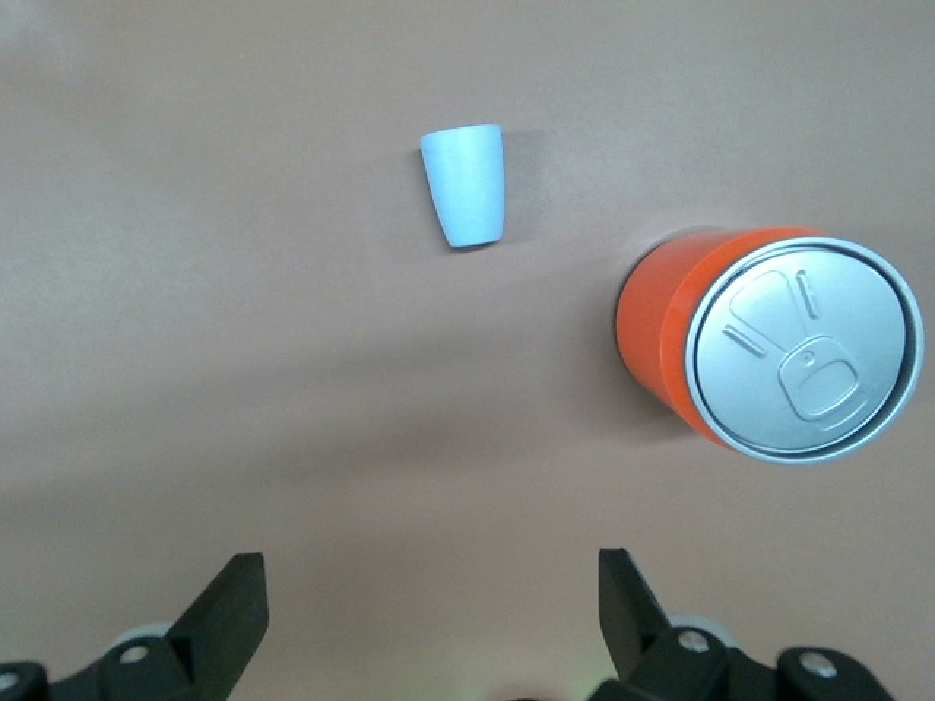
Operator: If I drew a straight line from the can located at (777, 336) to the cup located at (462, 156), how long would it be? Tell me briefly.
Robot: Estimated: 30.2 centimetres.
Operator: How long is the cup located at (462, 156)? Tell me briefly.
Robot: About 10.9 centimetres.
Operator: teleop here, will the cup located at (462, 156) fit between the pads at 20 centimetres open? (Y/N)
Robot: Y
